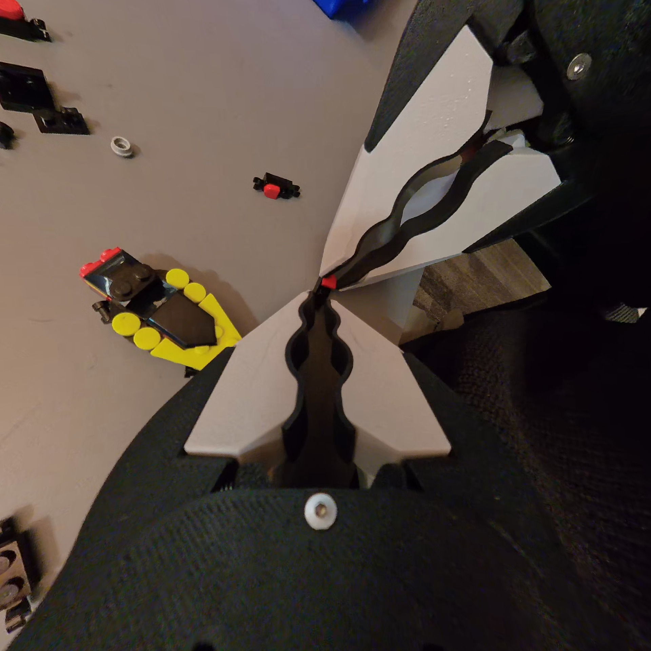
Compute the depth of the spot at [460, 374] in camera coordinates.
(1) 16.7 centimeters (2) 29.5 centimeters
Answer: 1
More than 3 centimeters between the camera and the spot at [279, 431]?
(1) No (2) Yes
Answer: 2
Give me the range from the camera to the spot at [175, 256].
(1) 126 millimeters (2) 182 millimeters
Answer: 1
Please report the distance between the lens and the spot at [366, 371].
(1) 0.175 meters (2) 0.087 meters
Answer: 2
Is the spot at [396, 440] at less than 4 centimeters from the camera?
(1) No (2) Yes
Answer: 1
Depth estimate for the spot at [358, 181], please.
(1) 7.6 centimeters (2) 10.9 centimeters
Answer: 2
